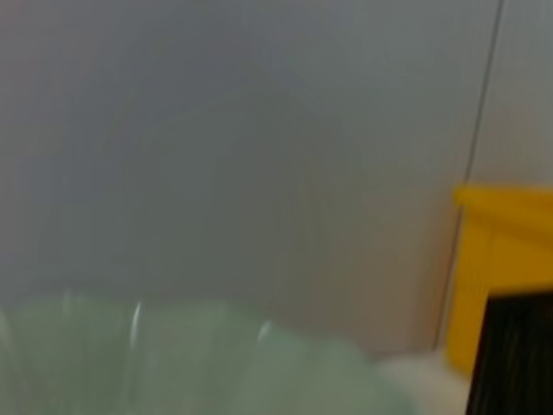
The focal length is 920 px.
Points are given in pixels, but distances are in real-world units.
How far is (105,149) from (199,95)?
0.055 metres

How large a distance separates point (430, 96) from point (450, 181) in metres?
0.063

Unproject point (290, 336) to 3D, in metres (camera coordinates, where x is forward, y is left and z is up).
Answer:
(0.451, -0.007, -0.063)

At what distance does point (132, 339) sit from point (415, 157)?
215mm

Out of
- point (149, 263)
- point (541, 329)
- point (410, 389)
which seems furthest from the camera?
point (410, 389)

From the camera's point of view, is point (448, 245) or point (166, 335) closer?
point (166, 335)

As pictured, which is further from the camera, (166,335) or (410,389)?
(410,389)

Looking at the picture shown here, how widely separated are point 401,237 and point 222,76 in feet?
0.571

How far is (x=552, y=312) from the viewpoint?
393mm

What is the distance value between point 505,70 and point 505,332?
285mm

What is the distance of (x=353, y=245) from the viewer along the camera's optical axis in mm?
552

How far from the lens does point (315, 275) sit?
1.769 feet

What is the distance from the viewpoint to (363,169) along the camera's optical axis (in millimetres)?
540

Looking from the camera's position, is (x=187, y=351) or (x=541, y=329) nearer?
(x=541, y=329)

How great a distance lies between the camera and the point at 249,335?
45.6 cm

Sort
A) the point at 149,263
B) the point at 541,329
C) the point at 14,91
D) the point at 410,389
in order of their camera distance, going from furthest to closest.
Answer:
the point at 410,389, the point at 149,263, the point at 14,91, the point at 541,329

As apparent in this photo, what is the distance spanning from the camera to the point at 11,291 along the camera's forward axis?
16.94 inches

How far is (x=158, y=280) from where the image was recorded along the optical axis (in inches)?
18.71

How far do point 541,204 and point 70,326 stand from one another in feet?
1.100

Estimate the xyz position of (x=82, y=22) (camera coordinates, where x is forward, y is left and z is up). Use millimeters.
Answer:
(417, 84, 81)

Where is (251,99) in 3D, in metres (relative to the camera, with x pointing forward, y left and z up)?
(0.480, 0.013, 0.056)

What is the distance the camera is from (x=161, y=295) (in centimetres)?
48.0

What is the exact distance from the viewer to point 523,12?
592mm
